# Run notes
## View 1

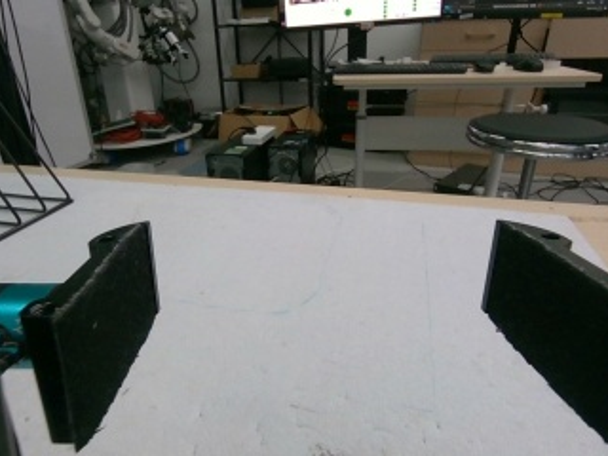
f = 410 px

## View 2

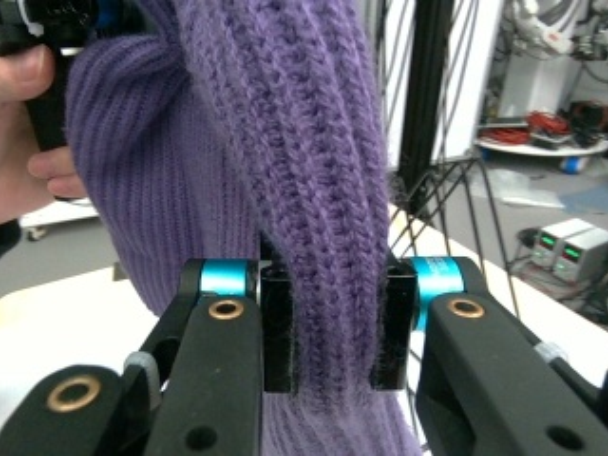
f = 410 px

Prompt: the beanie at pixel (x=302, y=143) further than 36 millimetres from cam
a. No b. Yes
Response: b

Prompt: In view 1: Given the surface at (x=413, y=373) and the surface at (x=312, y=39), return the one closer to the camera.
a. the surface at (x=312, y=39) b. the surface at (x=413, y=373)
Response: b

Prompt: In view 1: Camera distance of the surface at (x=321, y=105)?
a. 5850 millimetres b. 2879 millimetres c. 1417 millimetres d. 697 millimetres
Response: b

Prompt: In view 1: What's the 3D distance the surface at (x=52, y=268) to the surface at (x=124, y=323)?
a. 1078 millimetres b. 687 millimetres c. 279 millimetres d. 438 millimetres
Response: c

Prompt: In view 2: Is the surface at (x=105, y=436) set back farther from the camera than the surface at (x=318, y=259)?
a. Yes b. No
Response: b

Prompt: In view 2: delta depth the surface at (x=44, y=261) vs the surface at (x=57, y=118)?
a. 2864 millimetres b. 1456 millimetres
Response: b

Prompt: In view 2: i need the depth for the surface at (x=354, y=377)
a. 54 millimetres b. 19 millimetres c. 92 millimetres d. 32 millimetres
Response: c

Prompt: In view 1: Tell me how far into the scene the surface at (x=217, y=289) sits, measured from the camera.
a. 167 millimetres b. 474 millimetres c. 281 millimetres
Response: c

